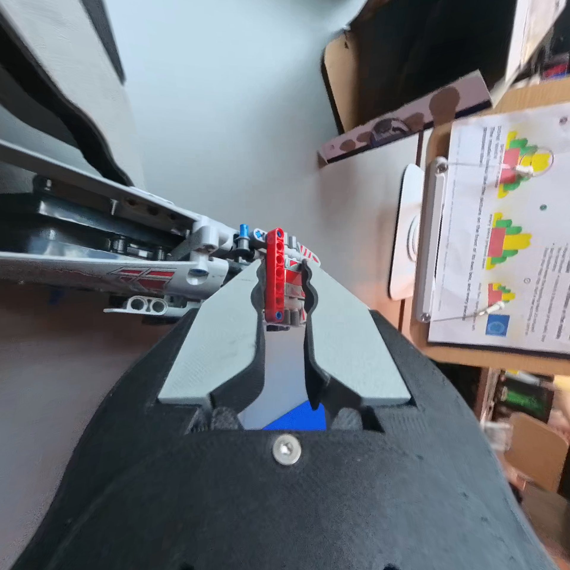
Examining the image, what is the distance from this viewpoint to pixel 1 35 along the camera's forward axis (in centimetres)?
6.4

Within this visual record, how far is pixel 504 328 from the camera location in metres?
0.322

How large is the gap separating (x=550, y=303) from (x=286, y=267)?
1.201ft

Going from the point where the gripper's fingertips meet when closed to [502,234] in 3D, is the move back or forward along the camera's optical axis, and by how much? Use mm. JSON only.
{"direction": "forward", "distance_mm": 143}

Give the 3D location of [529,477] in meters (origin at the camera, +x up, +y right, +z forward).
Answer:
(-1.082, 1.378, 1.346)

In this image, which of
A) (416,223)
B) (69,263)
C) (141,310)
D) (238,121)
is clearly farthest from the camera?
(416,223)

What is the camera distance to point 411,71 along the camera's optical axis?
0.958 feet

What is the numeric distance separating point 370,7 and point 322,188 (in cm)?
17.2

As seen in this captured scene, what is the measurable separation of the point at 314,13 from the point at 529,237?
33.7cm

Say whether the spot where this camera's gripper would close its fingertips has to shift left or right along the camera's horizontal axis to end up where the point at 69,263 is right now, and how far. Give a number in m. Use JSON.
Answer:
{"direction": "left", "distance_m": 0.074}

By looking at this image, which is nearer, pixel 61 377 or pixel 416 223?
pixel 61 377

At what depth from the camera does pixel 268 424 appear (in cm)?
26.4

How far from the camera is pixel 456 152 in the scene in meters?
0.285

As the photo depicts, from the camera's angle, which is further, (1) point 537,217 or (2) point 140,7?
(1) point 537,217

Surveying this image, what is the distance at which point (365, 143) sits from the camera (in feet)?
0.733

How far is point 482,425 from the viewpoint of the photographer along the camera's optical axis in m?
1.462

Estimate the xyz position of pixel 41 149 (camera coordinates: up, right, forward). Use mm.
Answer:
(69, -124, 122)

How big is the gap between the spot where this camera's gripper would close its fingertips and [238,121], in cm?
12.6

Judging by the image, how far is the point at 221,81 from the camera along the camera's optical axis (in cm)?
17.6

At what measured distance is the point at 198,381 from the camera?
67 millimetres

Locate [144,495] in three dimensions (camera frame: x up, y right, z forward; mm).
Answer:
(-38, -25, 43)

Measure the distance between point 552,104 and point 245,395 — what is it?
0.411 m

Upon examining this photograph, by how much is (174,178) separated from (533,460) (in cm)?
214.5

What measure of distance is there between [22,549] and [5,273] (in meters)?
0.174

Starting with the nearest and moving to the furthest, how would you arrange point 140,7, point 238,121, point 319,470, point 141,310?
point 319,470 → point 141,310 → point 140,7 → point 238,121

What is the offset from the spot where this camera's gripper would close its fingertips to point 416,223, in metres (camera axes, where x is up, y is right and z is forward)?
(0.096, 0.236, 0.275)
